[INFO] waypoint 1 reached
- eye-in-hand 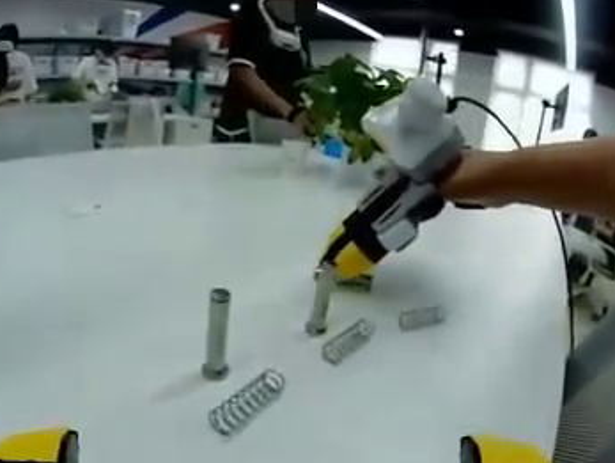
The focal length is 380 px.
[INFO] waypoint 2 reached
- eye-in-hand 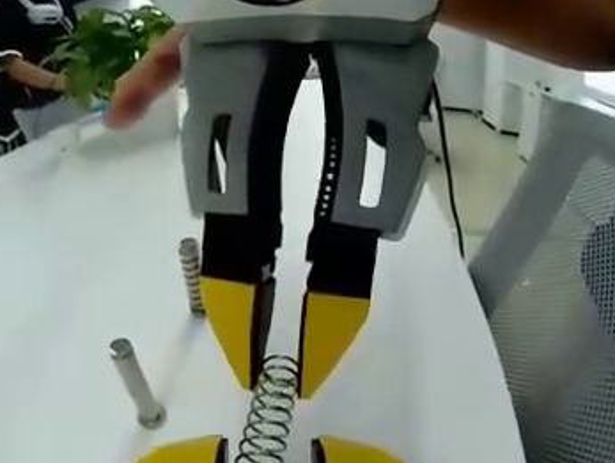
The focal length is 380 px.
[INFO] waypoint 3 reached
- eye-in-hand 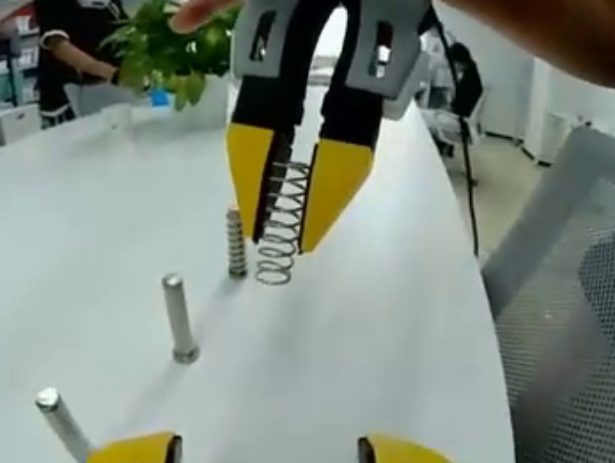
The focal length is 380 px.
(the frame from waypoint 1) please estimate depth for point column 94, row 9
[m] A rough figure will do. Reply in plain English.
It's 3.5 m away.

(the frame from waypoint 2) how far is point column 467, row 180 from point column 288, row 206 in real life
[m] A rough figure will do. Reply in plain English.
Somewhere around 2.8 m.

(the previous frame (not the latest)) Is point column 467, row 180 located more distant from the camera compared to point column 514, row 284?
yes

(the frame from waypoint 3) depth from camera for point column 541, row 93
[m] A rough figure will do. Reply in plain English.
3.8 m or so.

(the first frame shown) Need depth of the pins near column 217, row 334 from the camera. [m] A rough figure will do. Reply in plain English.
I'd estimate 0.2 m.

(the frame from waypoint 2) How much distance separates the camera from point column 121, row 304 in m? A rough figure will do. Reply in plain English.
Estimated at 0.3 m.

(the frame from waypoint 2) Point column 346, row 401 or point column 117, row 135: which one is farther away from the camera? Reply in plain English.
Probably point column 117, row 135.

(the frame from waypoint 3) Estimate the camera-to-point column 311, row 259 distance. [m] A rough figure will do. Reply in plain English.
0.3 m.

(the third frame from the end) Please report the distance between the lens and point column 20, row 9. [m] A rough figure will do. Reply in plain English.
Its depth is about 2.7 m.

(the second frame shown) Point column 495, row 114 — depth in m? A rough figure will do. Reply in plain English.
Point column 495, row 114 sits about 4.2 m away.

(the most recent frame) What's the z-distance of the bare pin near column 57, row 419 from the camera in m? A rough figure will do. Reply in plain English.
Somewhere near 0.1 m.

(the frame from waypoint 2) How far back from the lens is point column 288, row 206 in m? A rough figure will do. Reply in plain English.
Roughly 0.4 m.

